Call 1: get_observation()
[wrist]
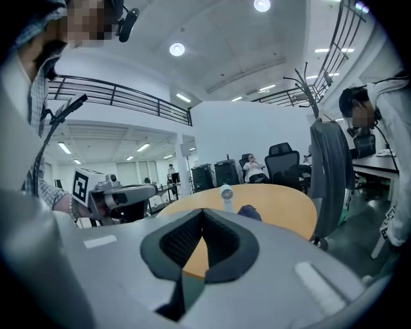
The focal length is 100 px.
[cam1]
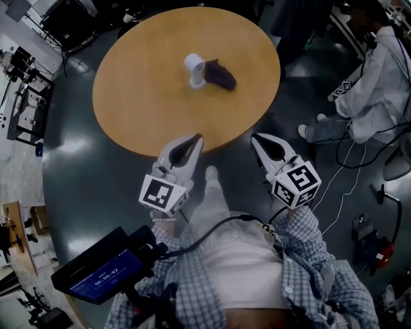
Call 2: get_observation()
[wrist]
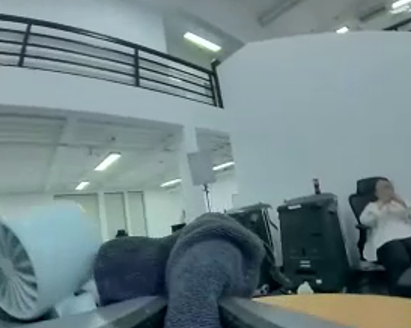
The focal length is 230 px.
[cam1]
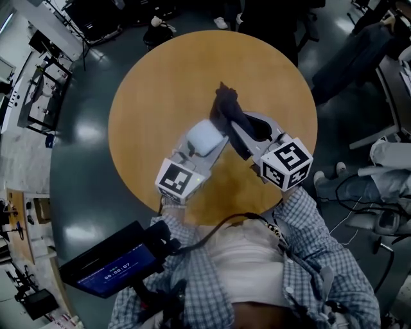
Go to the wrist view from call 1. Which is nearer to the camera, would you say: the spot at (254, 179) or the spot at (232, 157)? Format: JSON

{"value": "spot at (254, 179)"}

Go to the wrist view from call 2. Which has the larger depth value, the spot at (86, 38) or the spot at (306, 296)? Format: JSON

{"value": "spot at (86, 38)"}

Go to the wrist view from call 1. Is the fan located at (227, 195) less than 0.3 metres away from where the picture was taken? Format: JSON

{"value": false}

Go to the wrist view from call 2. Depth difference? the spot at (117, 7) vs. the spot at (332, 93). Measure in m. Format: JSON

{"value_m": 0.67}

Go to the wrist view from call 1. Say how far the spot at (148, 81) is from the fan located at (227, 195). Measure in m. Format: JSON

{"value_m": 3.95}

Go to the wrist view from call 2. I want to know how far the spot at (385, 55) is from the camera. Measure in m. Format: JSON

{"value_m": 1.82}

